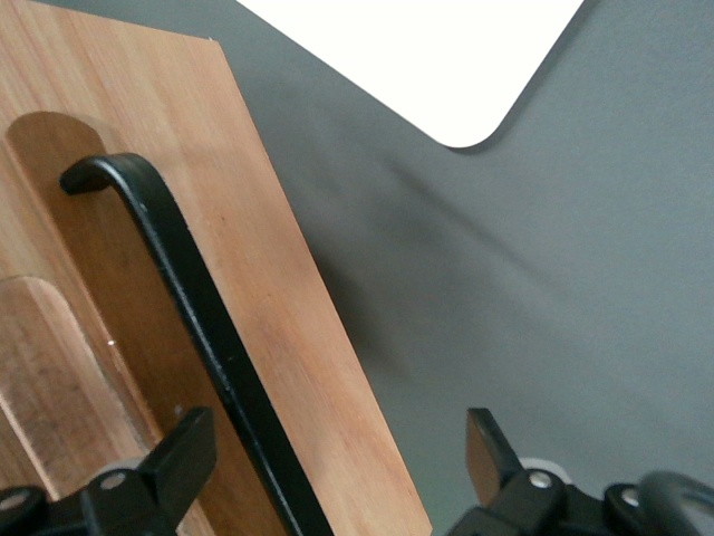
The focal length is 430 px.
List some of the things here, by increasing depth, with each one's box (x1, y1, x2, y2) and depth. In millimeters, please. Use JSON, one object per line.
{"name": "wooden box with handle", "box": [0, 0, 431, 536], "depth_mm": 137}
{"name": "white board", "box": [240, 0, 582, 147], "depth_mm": 321}

